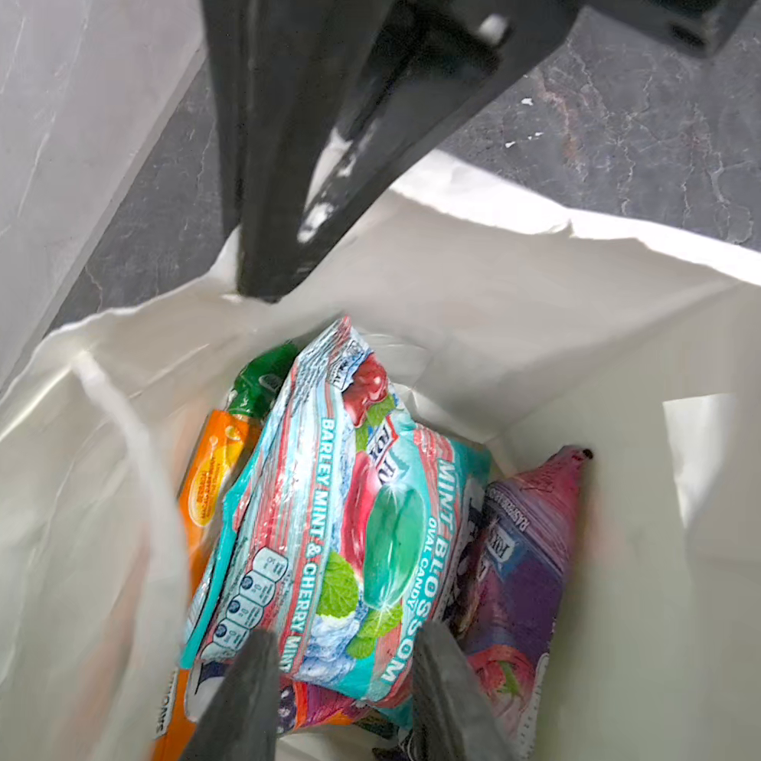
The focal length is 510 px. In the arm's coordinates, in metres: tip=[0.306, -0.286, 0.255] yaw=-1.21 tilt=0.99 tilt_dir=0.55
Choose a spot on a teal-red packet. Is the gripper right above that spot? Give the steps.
Teal-red packet: pixel (327, 530)
Going straight down, the gripper lands at: (463, 662)
Gap right in the image ≈ -0.033 m
Gap up in the image ≈ 0.042 m
Image right, in the arm's axes = (cos(yaw), sin(yaw)) = (cos(-1.21), sin(-1.21)) = (0.353, -0.936)
Image up, in the arm's axes = (-sin(yaw), cos(yaw)) = (0.936, 0.353)
Move = gap right × image right + gap up × image up = -0.033 × (0.353, -0.936) + 0.042 × (0.936, 0.353) = (0.028, 0.046) m
Goal = tip + move = (0.306, -0.286) + (0.028, 0.046) = (0.334, -0.240) m
Length of the move = √(0.028² + 0.046²) = 0.054 m
Lined up (within 0.02 m)? 0.054 ≥ 0.02, so no
